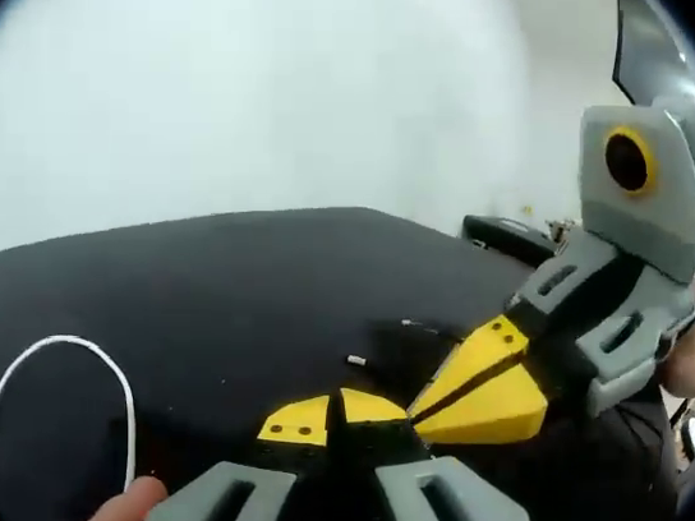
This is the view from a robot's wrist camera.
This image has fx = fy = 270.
The spot at (x=400, y=169) is how far from the camera?
Answer: About 0.709m from the camera.
Looking at this photo, is the spot at (x=326, y=96) or the spot at (x=170, y=234) farther from where the picture was taken?
Answer: The spot at (x=326, y=96) sits farther back.
Quick one: the spot at (x=369, y=295) or the spot at (x=473, y=169), which is farther out from the camera?
Answer: The farther one is the spot at (x=473, y=169).
